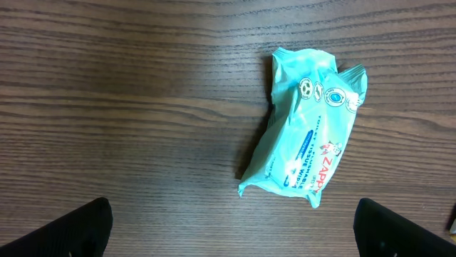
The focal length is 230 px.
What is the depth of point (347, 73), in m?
0.176
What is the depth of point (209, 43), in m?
0.174
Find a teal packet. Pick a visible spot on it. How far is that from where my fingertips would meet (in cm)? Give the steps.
Where the fingertips would meet: pixel (226, 211), depth ≈ 9.5 cm
Teal packet: pixel (318, 96), depth ≈ 15.8 cm
Forward = object depth - fingertip depth = 15.8 - 9.5 = 6.3 cm
Right of the fingertips ≈ 6.2 cm
Down from the fingertips ≈ -5.6 cm
Distance = sqrt(forward^2 + right^2 + down^2) = sqrt(6.3^2 + 6.2^2 + (-5.6)^2) = 10.5 cm
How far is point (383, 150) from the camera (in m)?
0.215
